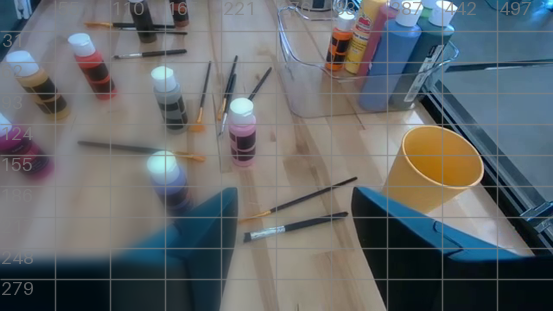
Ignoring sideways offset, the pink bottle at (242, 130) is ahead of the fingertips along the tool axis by 8.9 in.
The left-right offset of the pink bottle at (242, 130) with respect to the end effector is 1.9 in left.
